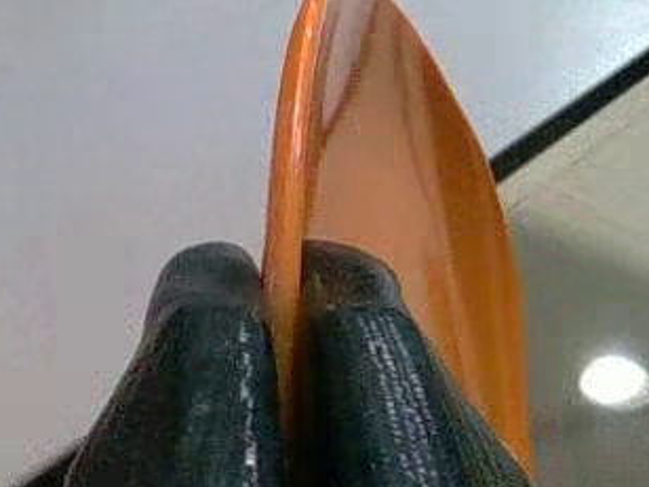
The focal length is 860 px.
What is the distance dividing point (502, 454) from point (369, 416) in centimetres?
1.1

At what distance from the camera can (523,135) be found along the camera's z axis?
342 mm

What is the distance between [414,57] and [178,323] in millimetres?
127

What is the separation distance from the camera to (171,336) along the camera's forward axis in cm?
7.1

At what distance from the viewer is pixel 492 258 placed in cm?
23.0

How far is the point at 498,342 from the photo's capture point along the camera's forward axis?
0.24 metres

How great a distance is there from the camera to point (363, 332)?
7.3 centimetres

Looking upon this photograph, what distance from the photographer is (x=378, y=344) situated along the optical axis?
72 millimetres

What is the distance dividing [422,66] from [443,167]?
0.03 meters

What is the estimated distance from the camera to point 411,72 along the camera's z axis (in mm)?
187

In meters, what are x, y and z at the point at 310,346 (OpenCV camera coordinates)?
(-0.001, 0.009, 0.076)

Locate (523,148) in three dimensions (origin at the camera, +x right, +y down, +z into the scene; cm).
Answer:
(7.6, -3.7, 34.3)

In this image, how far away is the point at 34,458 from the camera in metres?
0.24

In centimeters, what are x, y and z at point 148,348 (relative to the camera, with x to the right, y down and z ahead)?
(-1.5, 0.9, 7.2)

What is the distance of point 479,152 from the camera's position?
0.721 feet
